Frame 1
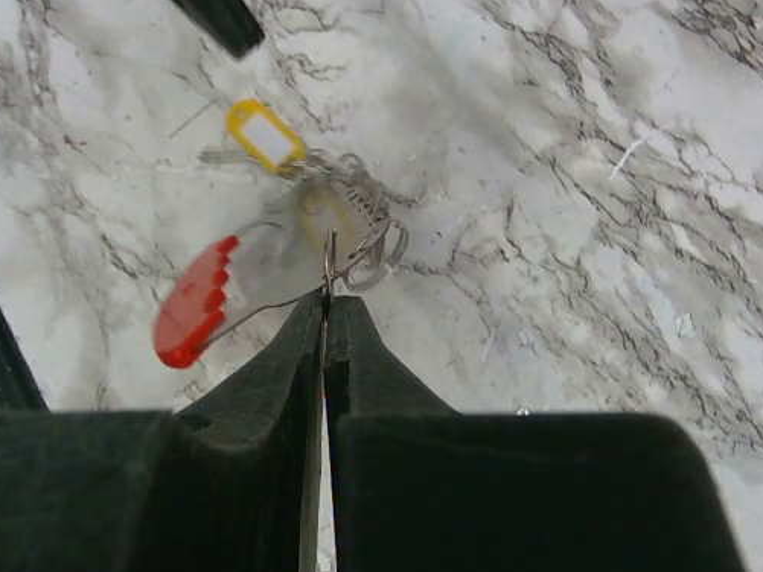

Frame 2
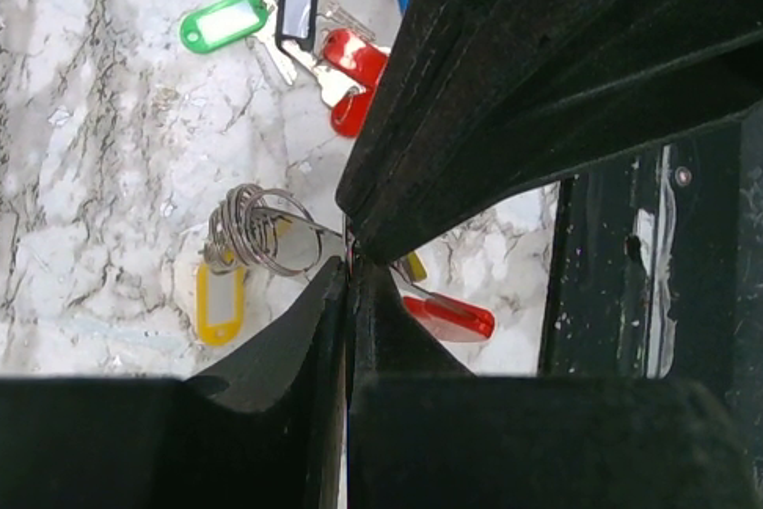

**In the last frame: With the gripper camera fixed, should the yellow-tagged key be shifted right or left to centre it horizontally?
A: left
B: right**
B: right

